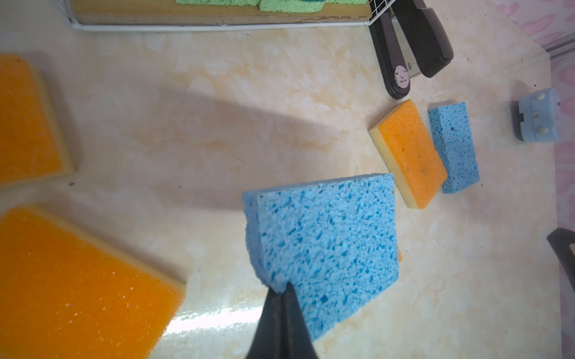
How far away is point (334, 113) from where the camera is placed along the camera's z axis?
0.760 ft

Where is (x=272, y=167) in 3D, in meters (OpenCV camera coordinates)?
(-0.008, -0.011, 0.198)

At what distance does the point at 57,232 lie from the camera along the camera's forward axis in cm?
12.5

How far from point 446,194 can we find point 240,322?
331 mm

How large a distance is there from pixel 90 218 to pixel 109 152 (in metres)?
0.047

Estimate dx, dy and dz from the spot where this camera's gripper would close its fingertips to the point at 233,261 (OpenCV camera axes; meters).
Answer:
(-0.040, 0.018, 0.086)

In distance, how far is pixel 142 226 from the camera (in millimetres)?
155

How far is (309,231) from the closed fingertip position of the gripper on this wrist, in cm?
3.2

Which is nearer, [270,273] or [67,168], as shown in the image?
[270,273]

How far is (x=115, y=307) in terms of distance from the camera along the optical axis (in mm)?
133

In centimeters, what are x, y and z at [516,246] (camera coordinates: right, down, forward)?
(44.5, 11.7, 37.7)

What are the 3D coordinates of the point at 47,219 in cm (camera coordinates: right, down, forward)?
(-14.4, 2.3, 12.4)

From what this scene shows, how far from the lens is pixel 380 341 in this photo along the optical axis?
0.782ft

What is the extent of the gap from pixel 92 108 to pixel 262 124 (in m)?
0.131

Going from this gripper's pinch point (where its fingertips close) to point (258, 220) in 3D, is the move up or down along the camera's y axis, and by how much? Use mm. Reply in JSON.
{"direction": "up", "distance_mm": 35}

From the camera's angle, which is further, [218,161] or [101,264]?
[218,161]

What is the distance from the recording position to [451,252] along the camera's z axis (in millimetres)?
301

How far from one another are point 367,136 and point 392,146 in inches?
1.20

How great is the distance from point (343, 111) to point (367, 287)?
0.184 m

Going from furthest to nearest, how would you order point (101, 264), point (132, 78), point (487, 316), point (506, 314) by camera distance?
point (506, 314) > point (487, 316) > point (132, 78) > point (101, 264)

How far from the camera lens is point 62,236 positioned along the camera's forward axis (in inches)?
4.94

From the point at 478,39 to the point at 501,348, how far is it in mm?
508

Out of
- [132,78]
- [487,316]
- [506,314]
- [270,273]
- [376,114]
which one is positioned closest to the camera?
[270,273]

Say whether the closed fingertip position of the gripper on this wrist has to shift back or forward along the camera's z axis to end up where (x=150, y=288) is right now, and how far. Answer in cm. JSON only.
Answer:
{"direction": "forward", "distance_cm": 4.7}

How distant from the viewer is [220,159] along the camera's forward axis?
0.591 ft

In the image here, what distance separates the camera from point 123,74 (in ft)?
0.513

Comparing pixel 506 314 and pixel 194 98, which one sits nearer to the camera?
pixel 194 98
